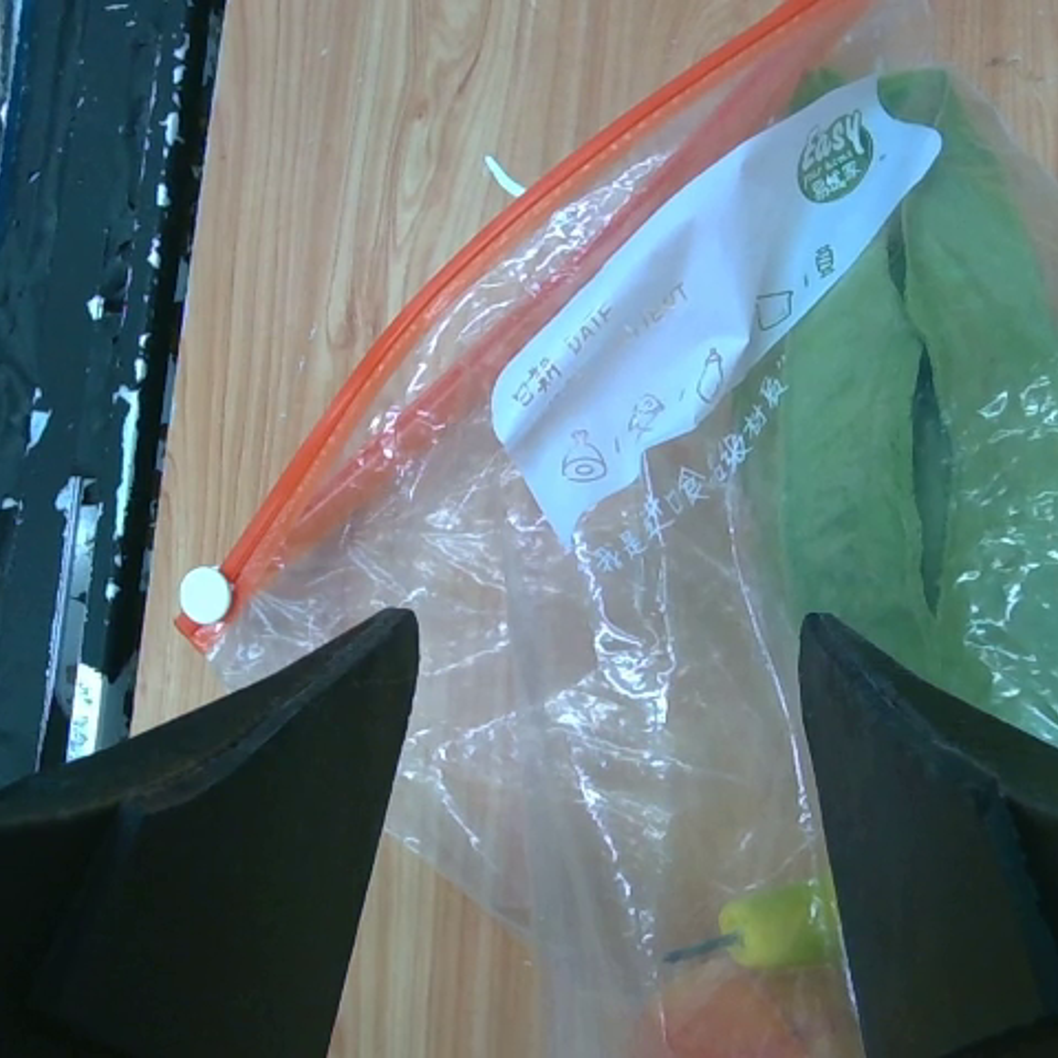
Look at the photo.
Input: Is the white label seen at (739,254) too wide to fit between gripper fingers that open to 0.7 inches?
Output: Yep
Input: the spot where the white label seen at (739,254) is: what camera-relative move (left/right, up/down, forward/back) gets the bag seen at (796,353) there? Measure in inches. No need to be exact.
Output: 1 to the left, 1 up, 0 forward
